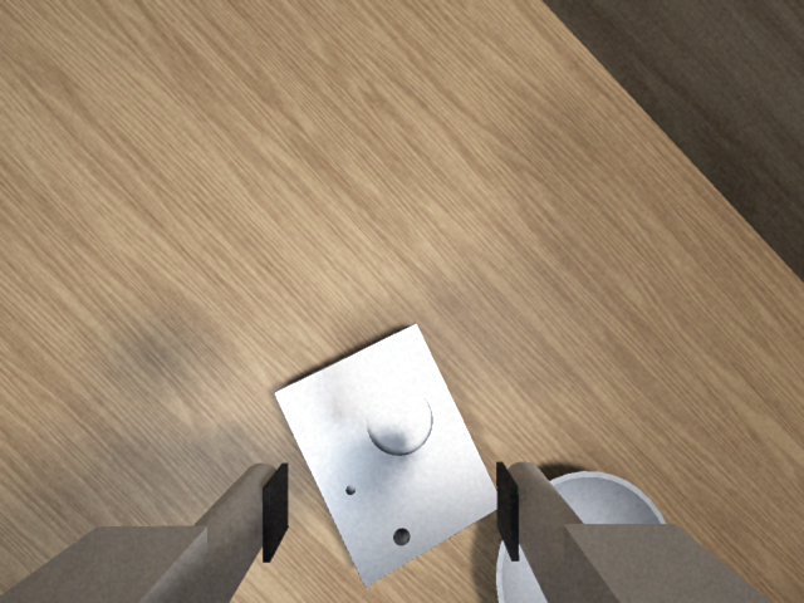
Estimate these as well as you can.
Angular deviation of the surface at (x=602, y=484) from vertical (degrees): 37
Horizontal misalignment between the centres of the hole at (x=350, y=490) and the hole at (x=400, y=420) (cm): 4.2
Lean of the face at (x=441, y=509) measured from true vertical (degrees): 90
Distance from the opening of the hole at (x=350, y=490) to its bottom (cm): 0.5
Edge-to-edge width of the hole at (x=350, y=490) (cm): 0.5
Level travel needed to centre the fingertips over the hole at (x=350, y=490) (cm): 2.7
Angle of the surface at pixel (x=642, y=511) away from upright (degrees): 34
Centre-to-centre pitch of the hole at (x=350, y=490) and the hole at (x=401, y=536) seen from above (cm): 3.5
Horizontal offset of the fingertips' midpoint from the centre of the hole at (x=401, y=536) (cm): 5.1
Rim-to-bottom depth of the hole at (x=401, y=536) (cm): 1.6
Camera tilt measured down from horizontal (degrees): 80
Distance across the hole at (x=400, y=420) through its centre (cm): 3.5
